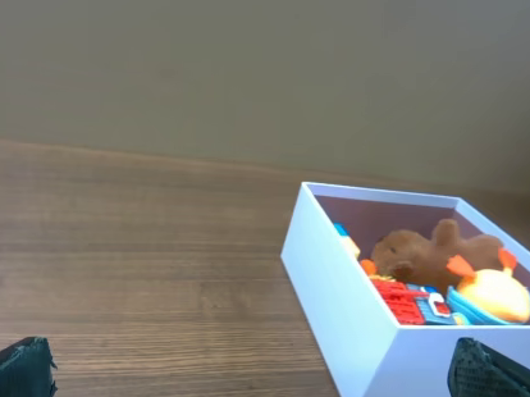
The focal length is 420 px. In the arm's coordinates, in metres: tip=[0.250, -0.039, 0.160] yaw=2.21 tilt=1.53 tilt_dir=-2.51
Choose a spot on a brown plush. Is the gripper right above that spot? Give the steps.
Brown plush: at (410, 256)
Where the gripper would land: below the picture
Error right in the picture ≈ 0.169 m
Error up in the picture ≈ 0.243 m
Picture right, in the arm's axes = (cos(yaw), sin(yaw)) = (cos(2.21), sin(2.21)) = (-0.597, 0.803)
Picture up, in the arm's axes = (-sin(yaw), cos(yaw)) = (-0.803, -0.597)
Move = error right × picture right + error up × picture up = 0.169 × (-0.597, 0.803) + 0.243 × (-0.803, -0.597) = (-0.296, -0.009) m
New position = tip + move = (0.250, -0.039) + (-0.296, -0.009) = (-0.046, -0.048) m
Length of the move = √((-0.296)² + (-0.009)²) = 0.296 m
Lined up (within 0.02 m)? 0.296 ≥ 0.02, so no
